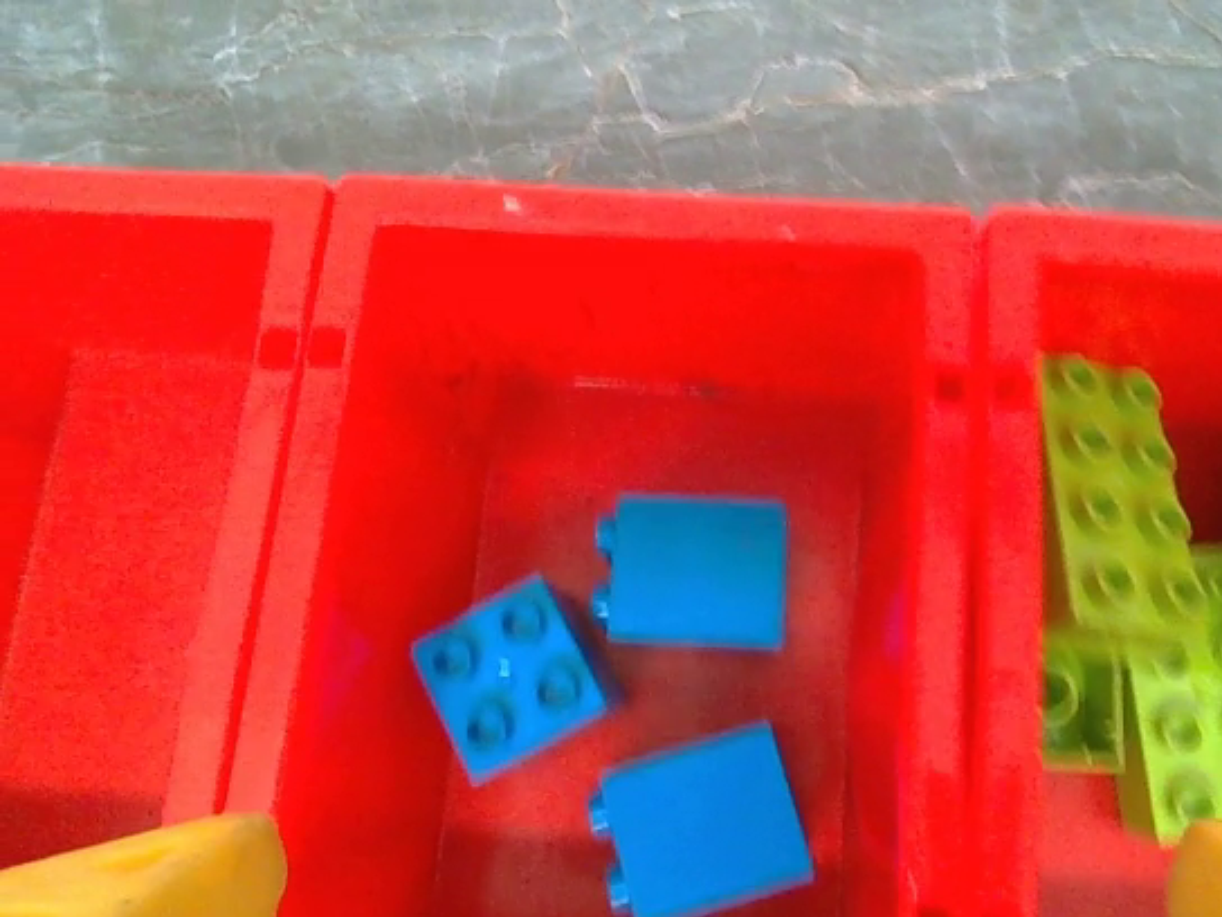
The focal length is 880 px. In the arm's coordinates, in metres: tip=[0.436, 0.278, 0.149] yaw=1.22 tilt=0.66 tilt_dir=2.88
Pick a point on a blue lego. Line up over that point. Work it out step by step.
Blue lego: pixel (701, 819)
Where the gripper would land: (761, 790)
Gap right in the image ≈ -0.013 m
Gap up in the image ≈ -0.006 m
Image right, in the arm's axes = (cos(yaw), sin(yaw)) = (cos(1.22), sin(1.22)) = (0.344, 0.939)
Image up, in the arm's axes = (-sin(yaw), cos(yaw)) = (-0.939, 0.344)
Move = gap right × image right + gap up × image up = -0.013 × (0.344, 0.939) + (-0.006) × (-0.939, 0.344) = (0.001, -0.014) m
Target = tip + move = (0.436, 0.278) + (0.001, -0.014) = (0.437, 0.264) m
Distance to move = √(0.001² + (-0.014)²) = 0.014 m
Lined up before moving (within 0.02 m)? 0.014 < 0.02, so yes
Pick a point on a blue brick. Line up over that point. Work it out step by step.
Blue brick: pixel (511, 679)
Where the gripper would land: (761, 790)
Gap right in the image ≈ -0.051 m
Gap up in the image ≈ 0.023 m
Image right, in the arm's axes = (cos(yaw), sin(yaw)) = (cos(1.22), sin(1.22)) = (0.344, 0.939)
Image up, in the arm's axes = (-sin(yaw), cos(yaw)) = (-0.939, 0.344)
Move = gap right × image right + gap up × image up = -0.051 × (0.344, 0.939) + 0.023 × (-0.939, 0.344) = (-0.039, -0.040) m
Target = tip + move = (0.436, 0.278) + (-0.039, -0.040) = (0.397, 0.238) m
Distance to move = √((-0.039)² + (-0.040)²) = 0.056 m
Lined up before moving (within 0.02 m)? 0.056 ≥ 0.02, so no
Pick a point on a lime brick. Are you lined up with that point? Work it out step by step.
Lime brick: pixel (1119, 578)
Where the gripper would land: (761, 790)
Gap right in the image ≈ 0.071 m
Gap up in the image ≈ 0.041 m
Image right, in the arm's axes = (cos(yaw), sin(yaw)) = (cos(1.22), sin(1.22)) = (0.344, 0.939)
Image up, in the arm's axes = (-sin(yaw), cos(yaw)) = (-0.939, 0.344)
Move = gap right × image right + gap up × image up = 0.071 × (0.344, 0.939) + 0.041 × (-0.939, 0.344) = (-0.014, 0.081) m
Target = tip + move = (0.436, 0.278) + (-0.014, 0.081) = (0.422, 0.359) m
Distance to move = √((-0.014)² + 0.081²) = 0.082 m
Lined up (within 0.02 m)? 0.082 ≥ 0.02, so no
